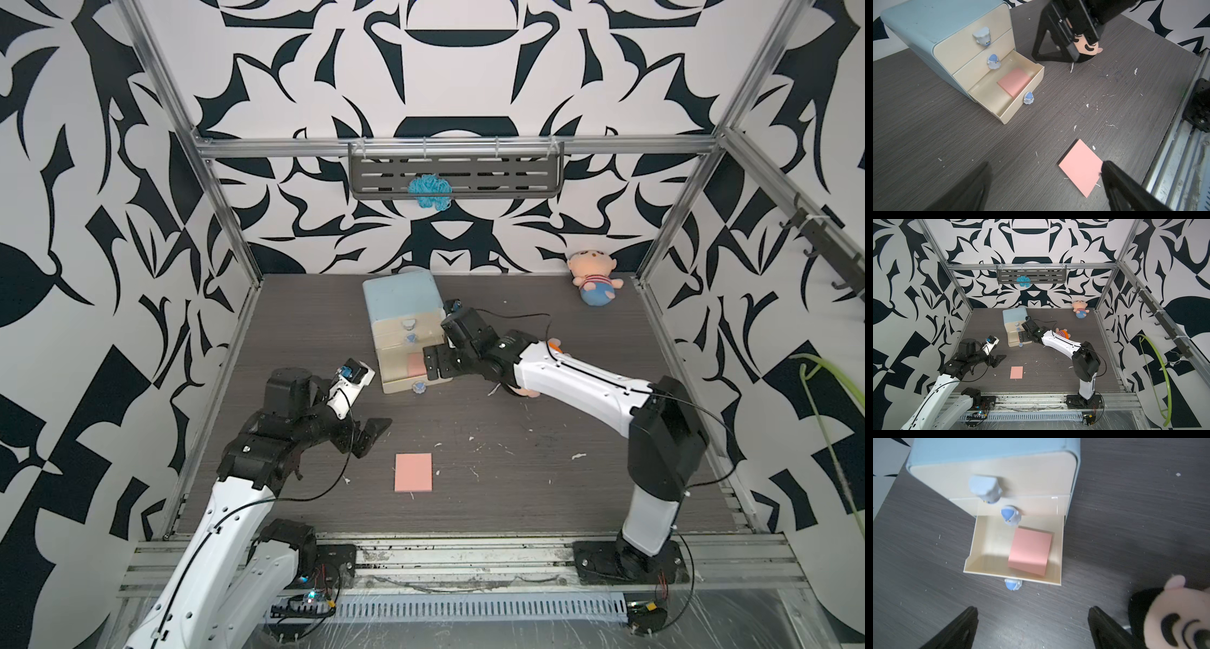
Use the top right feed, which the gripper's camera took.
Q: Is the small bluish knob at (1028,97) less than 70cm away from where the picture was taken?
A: Yes
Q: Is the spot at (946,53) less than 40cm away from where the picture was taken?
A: Yes
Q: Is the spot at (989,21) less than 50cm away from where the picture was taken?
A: Yes
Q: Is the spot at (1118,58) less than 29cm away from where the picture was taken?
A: No
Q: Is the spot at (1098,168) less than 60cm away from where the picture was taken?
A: Yes
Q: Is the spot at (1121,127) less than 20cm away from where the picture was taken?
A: No
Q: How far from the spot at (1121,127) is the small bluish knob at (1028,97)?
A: Approximately 25.3cm
